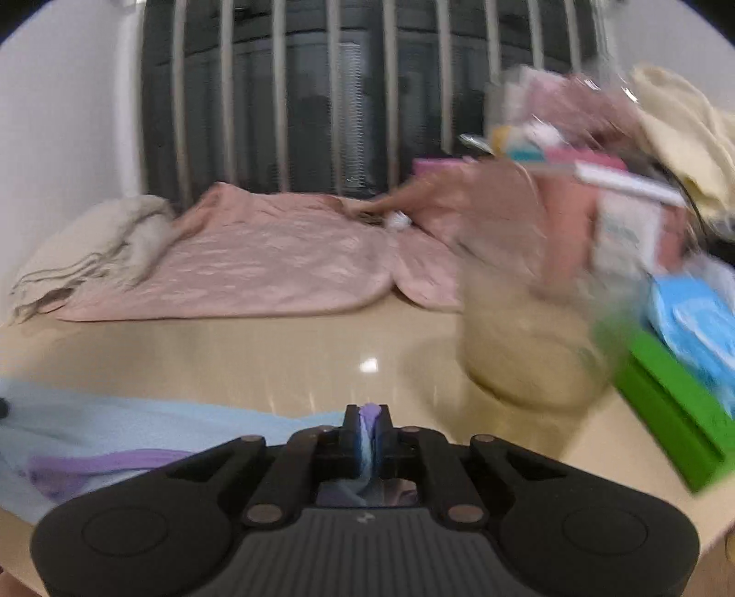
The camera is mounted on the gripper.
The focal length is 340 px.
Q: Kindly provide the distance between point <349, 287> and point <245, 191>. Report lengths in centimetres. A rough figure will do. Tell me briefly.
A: 56 cm or so.
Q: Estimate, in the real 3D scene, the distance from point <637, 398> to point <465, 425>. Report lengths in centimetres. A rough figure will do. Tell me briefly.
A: It comes to 13 cm.
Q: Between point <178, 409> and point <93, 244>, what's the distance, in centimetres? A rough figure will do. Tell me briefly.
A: The distance is about 41 cm.
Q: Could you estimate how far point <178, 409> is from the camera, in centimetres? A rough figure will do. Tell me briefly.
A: The depth is 20 cm.
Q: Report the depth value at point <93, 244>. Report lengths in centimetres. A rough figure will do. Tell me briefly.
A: About 39 cm from the camera.
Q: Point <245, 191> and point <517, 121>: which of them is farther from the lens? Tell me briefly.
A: The more distant is point <245, 191>.
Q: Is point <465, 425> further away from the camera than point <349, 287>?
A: no
